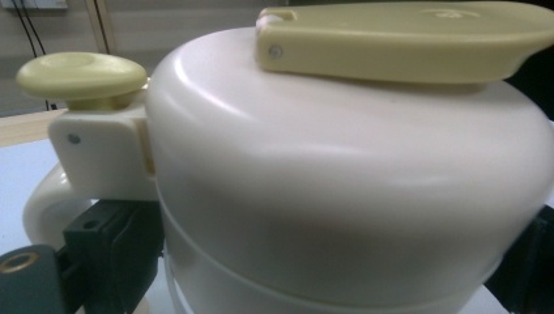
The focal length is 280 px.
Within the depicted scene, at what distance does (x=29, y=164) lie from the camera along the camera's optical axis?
19.5 cm

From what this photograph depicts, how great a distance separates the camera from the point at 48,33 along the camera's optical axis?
3.309ft

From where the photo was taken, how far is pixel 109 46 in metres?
1.153

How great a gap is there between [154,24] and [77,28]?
0.283 metres

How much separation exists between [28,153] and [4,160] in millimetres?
13

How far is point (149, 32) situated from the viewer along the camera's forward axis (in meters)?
1.211

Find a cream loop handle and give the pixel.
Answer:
(41, 196)

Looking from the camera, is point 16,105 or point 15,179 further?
point 16,105

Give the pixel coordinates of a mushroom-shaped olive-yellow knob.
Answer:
[81,73]

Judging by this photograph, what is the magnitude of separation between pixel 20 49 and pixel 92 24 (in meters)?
0.248

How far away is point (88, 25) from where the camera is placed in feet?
3.533

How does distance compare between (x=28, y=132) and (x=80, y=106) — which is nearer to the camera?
(x=80, y=106)

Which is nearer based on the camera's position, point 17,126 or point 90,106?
point 90,106

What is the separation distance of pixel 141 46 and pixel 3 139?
1127 millimetres

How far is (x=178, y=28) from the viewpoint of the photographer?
1.262 meters

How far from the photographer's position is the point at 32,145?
0.212 meters

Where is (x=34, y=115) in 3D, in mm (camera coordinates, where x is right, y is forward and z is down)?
(-249, 289, -43)

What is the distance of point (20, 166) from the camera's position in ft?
0.631

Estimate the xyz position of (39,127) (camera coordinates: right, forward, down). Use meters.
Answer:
(-0.231, 0.273, -0.029)
